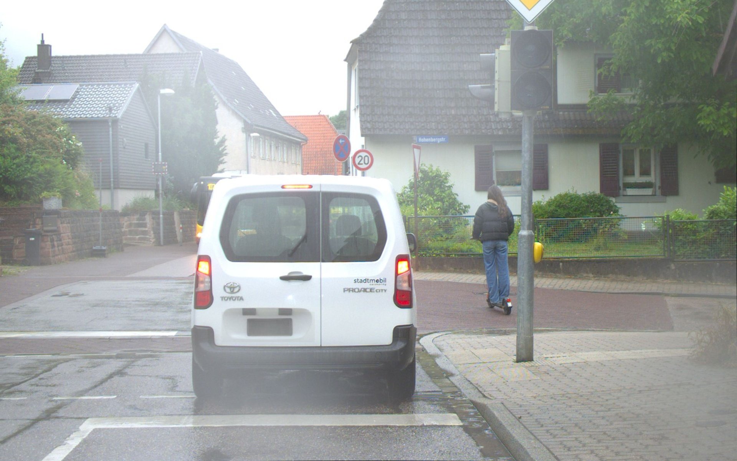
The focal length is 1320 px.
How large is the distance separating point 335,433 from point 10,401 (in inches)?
120

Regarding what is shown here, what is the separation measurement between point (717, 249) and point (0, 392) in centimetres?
1782

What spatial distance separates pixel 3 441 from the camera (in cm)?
871

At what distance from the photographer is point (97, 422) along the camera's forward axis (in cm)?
965

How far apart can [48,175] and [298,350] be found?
98.1 feet

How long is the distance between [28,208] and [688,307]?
21.9m

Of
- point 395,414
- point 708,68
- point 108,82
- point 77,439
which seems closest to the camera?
point 77,439

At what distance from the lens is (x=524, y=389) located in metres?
11.0

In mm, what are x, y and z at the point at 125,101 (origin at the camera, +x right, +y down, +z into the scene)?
(-9972, -5105, 54607)

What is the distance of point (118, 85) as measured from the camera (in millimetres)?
56664

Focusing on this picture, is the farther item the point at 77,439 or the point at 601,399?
the point at 601,399

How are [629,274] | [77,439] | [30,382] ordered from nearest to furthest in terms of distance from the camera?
[77,439] < [30,382] < [629,274]

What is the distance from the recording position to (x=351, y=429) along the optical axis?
9335 mm

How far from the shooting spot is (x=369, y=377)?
9925 mm

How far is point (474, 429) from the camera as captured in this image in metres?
9.60

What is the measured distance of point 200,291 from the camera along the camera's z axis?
33.0ft

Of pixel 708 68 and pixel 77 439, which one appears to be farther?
pixel 708 68

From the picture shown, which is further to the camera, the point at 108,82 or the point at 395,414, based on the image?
the point at 108,82

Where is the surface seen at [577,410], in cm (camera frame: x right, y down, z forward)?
(149, 129, 930)

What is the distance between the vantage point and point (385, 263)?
10.0 meters

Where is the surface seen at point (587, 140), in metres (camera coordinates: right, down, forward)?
(6.19, -2.35, 36.65)

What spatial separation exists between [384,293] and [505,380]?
2150mm

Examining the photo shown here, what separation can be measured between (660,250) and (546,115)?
652cm
